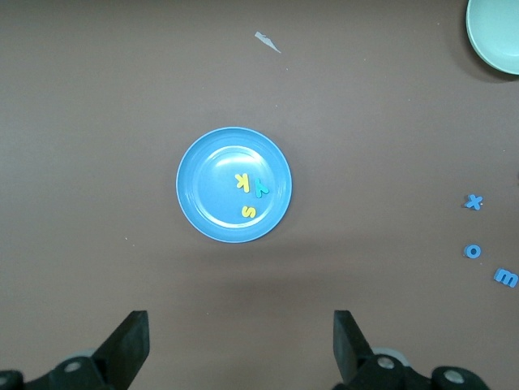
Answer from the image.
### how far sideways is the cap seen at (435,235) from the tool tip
I don't see any cap in this image.

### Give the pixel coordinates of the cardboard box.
I don't see any cardboard box in this image.

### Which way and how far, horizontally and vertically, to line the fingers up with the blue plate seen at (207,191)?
Left 8.6 cm, up 4.1 cm

